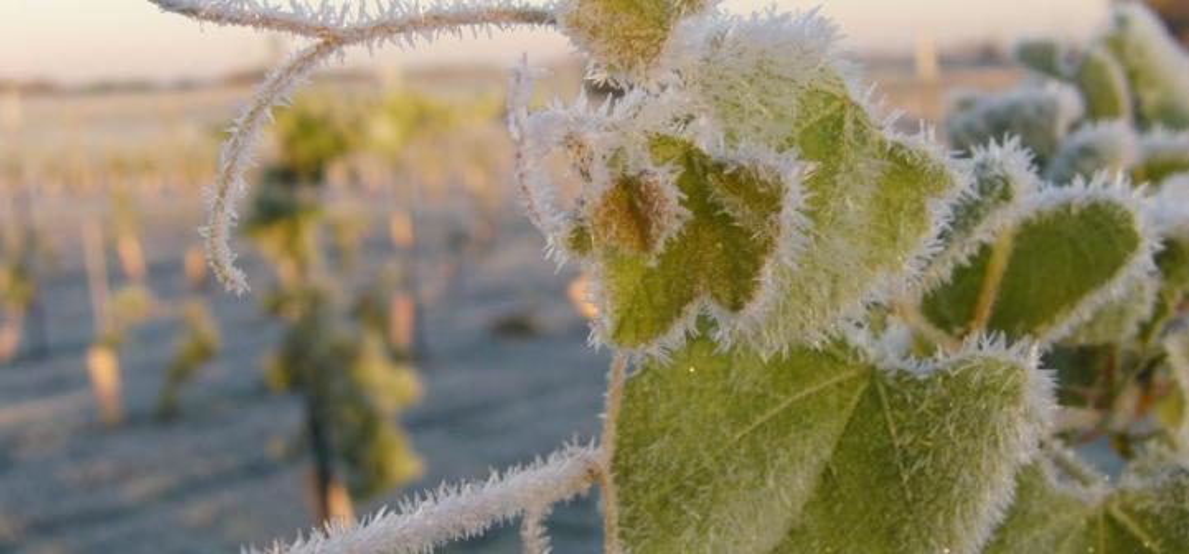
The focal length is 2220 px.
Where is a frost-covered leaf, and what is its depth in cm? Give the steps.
Location: (749, 192)
Edge pixels: (554, 241), (934, 145)
Span in pixels = √((934 − 554)² + (241 − 145)²) = 392 px
True span ≈ 7.0 cm
Distance = focal length × true span ÷ span in pixels = 2220 × 7.0 ÷ 392 = 39.6 cm
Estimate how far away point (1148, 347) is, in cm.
54.9
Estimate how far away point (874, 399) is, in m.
0.43
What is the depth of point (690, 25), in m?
0.38
